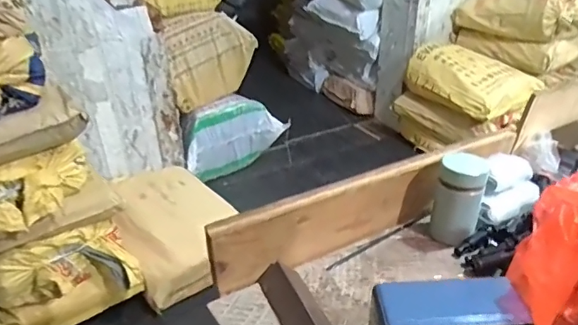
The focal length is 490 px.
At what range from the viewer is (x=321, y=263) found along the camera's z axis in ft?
2.09

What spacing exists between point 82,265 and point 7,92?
0.61 m

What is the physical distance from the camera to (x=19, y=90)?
1.42 meters

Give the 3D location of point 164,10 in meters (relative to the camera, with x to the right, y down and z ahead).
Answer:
(-0.514, -0.637, 2.250)

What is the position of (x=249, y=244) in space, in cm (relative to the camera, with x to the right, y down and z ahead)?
(-4.3, 9.4, 55.9)

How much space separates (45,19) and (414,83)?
180.3cm

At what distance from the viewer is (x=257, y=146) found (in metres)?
2.68

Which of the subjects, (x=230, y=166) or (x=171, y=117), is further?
(x=230, y=166)

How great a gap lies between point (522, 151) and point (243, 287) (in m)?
0.54

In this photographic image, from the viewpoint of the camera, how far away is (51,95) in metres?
1.50

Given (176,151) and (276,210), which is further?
(176,151)

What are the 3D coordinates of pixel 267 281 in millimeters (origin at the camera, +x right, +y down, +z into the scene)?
(-25, 147, 600)

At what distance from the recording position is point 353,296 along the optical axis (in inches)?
23.10

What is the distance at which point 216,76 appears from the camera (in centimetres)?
241.9

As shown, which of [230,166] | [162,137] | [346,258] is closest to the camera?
[346,258]

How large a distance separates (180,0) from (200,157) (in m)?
0.71

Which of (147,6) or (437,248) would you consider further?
(147,6)

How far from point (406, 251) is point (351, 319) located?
0.520 ft

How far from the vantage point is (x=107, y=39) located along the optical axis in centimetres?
211.7

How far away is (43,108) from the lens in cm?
151.9

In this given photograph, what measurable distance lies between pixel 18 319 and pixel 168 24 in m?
1.27

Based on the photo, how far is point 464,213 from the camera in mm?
653

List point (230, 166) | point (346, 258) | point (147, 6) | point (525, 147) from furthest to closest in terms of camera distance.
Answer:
point (230, 166) > point (147, 6) > point (525, 147) > point (346, 258)
